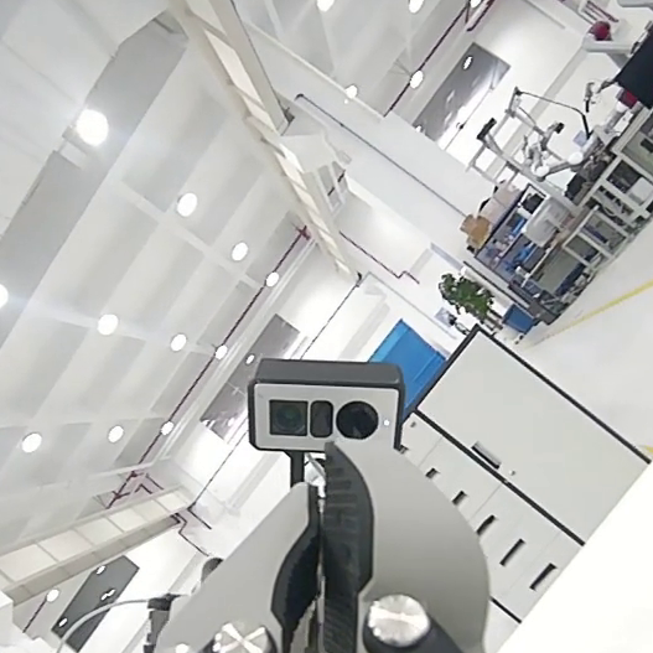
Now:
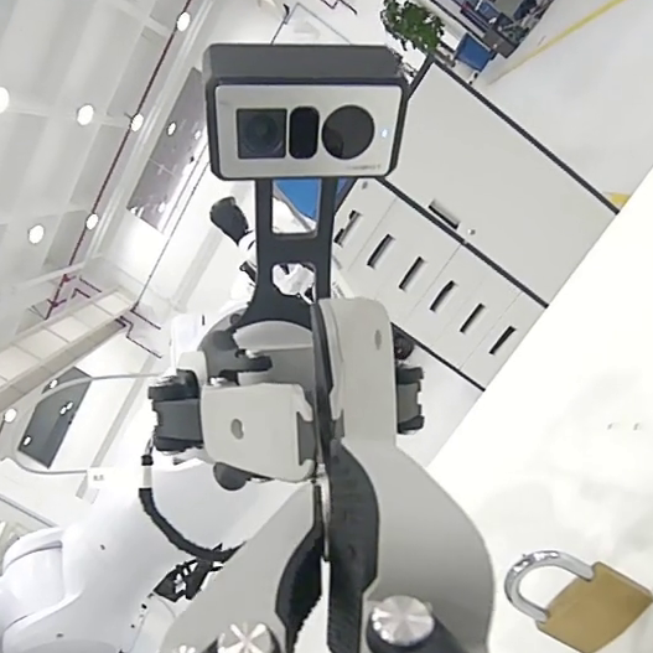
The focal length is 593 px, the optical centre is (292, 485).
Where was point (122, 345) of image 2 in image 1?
[172, 540]
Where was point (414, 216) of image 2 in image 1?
[458, 454]
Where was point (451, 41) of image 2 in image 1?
[499, 309]
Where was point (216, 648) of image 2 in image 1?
on the gripper
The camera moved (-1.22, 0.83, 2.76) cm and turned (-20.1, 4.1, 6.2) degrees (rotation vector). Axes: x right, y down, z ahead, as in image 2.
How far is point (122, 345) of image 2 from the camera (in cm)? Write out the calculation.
Same point in image 1: (172, 540)
Lens distortion: small
With the camera's turn undone = (172, 540) rotated by (20.1, -4.1, -6.2) degrees = (118, 344)
Disparity in x = 118 - 122 = -4 px, too small to triangulate
Estimated depth ~ 603.6 cm
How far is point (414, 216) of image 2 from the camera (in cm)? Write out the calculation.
Same point in image 1: (458, 454)
Lens distortion: small
With the camera's turn undone = (458, 454) rotated by (20.1, -4.1, -6.2) degrees = (409, 218)
Disparity in x = 409 - 414 = -5 px, too small to triangulate
Estimated depth ~ 227.3 cm
